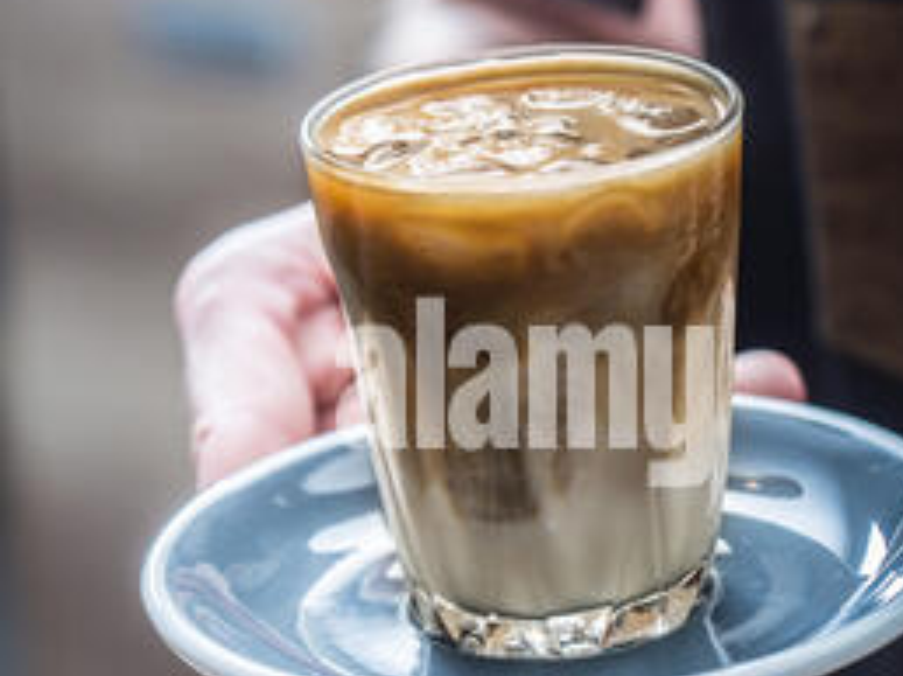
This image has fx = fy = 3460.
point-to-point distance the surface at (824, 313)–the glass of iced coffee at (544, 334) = 6.2 in.
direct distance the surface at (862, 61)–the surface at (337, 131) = 5.7 in.
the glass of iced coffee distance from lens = 22.6 in.
